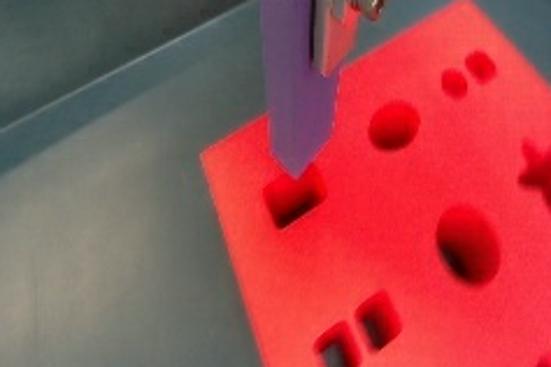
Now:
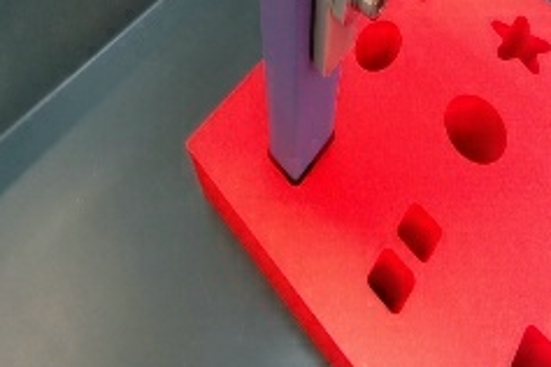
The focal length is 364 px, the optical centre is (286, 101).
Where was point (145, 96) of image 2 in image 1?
[192, 95]
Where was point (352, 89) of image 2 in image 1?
[357, 159]
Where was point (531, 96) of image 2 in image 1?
[541, 236]
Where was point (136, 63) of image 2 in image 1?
[192, 64]
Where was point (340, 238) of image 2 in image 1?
[305, 292]
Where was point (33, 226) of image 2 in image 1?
[85, 170]
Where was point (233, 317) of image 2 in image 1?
[212, 316]
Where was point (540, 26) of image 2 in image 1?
out of view
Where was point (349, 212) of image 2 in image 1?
[320, 272]
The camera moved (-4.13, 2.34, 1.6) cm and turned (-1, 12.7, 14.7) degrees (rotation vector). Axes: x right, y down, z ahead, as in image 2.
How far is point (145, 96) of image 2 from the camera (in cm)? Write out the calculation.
In image 1: (192, 95)
Lens distortion: small
Without the rotation = (192, 95) rotated by (1, -12.7, -14.7) degrees = (101, 125)
Parallax in x = 101 - 145 = -44 px
Pixels from centre = 101 - 286 = -185 px
Depth = (focal length * move right - pixels from centre * move ahead) / parallax = (364 * (-4.13) - (-185) * 1.6) / (-44) = (-1503.32 - (-296)) / (-44) = -1207.32 / (-44) = 27.4 cm
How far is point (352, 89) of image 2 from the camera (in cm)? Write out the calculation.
In image 1: (357, 159)
Lens distortion: small, but non-square pixels can throw off triangulation
Depth ~ 22.0 cm
